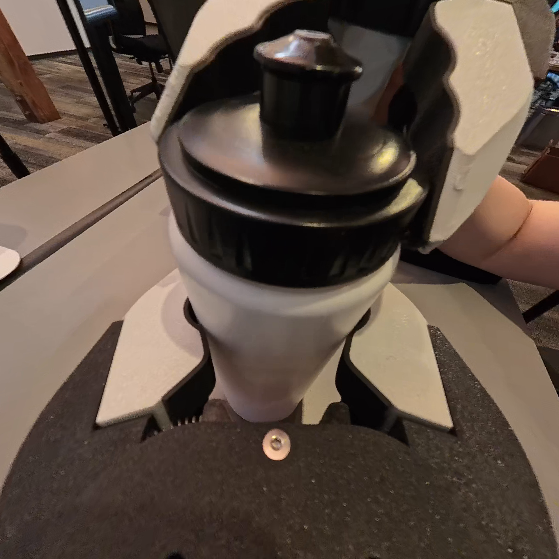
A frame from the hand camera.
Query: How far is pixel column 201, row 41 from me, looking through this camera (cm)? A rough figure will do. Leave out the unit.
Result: 7
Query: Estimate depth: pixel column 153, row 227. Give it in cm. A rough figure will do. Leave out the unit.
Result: 33
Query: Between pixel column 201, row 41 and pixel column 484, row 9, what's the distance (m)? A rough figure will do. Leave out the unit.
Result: 0.09
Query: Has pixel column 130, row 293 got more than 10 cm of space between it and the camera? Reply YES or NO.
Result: YES.
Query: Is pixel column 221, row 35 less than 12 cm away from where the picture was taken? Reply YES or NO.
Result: YES.
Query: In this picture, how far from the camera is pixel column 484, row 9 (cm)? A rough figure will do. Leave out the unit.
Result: 7
